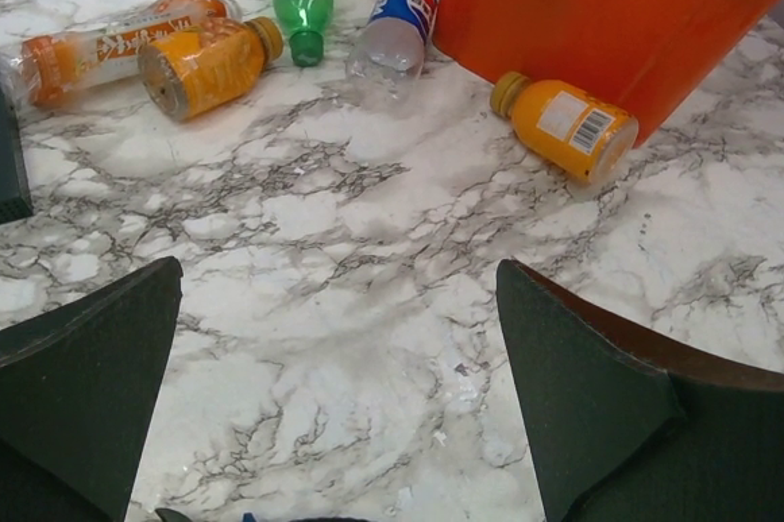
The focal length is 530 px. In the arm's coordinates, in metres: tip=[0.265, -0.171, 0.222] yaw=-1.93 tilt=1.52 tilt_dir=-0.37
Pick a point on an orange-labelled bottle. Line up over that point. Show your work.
Orange-labelled bottle: at (583, 134)
Going straight down, the gripper lands at: (304, 445)
Error right in the image ≈ 0.202 m
Error up in the image ≈ 0.217 m
Image right, in the arm's axes = (cos(yaw), sin(yaw)) = (cos(-1.93), sin(-1.93)) = (-0.352, -0.936)
Image up, in the arm's axes = (-sin(yaw), cos(yaw)) = (0.936, -0.352)
Move = error right × image right + error up × image up = 0.202 × (-0.352, -0.936) + 0.217 × (0.936, -0.352) = (0.132, -0.265) m
New position = tip + move = (0.265, -0.171) + (0.132, -0.265) = (0.397, -0.436) m
Distance to move = √(0.132² + (-0.265)²) = 0.296 m
Lined up already (within 0.02 m)? 0.296 ≥ 0.02, so no
